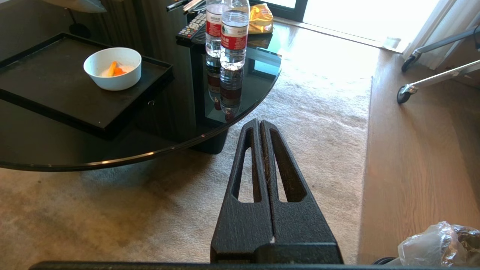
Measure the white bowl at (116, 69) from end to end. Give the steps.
Real size ≈ 12.2 cm
Opposite edges: (84, 69), (141, 69)
Apparent size = 141 - 84 = 57 px
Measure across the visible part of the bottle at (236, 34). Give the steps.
Real size ≈ 6.1 cm
Opposite edges: (221, 34), (247, 35)
Apparent size = sqrt((247 - 221)^2 + (35 - 34)^2) = 26 px
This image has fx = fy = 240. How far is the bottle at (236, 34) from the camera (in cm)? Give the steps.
Depth = focal length * real size / apparent size = 240 * 6.1 / 26 = 56.3 cm
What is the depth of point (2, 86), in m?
0.53
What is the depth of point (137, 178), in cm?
88.7
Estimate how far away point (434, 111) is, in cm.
128.7
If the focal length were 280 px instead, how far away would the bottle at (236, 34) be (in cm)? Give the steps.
Depth = focal length * real size / apparent size = 280 * 6.1 / 26 = 65.7 cm
